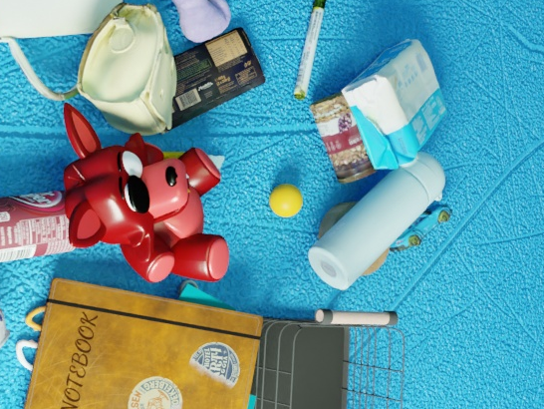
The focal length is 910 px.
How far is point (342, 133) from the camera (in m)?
1.108
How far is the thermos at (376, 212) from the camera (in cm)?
111.8
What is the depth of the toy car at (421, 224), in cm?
120.1
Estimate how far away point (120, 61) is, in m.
0.904
